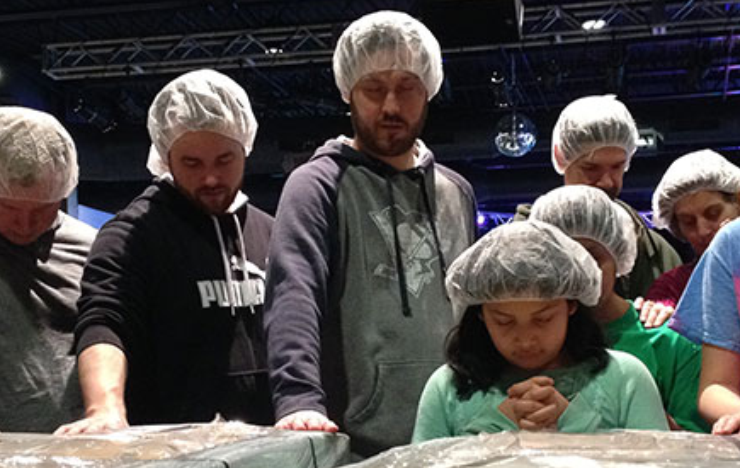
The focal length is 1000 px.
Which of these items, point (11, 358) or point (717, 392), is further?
point (11, 358)

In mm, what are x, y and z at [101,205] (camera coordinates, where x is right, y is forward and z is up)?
(-4053, 15386, 438)

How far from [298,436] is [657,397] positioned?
2.31ft

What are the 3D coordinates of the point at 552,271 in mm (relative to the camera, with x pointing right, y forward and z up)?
(329, 1781, -67)

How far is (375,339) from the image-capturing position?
208cm

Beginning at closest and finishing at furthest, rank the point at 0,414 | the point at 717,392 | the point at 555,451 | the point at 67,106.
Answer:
the point at 555,451 → the point at 717,392 → the point at 0,414 → the point at 67,106

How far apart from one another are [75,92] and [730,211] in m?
10.5

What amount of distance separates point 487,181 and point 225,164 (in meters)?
13.1

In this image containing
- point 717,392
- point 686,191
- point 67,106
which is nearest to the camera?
point 717,392

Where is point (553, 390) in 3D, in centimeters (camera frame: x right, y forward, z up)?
(32, 170, -27)

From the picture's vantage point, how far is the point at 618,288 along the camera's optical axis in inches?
110

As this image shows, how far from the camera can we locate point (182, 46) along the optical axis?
1049 centimetres

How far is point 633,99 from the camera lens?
533 inches

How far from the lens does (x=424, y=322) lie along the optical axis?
2122 millimetres

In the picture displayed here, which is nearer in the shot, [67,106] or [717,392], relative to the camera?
[717,392]

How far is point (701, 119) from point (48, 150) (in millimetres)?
10753

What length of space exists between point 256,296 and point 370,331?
1.03 ft

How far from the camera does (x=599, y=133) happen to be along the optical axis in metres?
3.06

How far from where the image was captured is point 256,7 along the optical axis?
10.5 m

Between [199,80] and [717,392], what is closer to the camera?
[717,392]

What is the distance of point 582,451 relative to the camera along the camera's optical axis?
1.17 m

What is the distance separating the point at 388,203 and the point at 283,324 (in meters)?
0.40

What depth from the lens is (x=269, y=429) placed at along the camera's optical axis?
1.59 metres
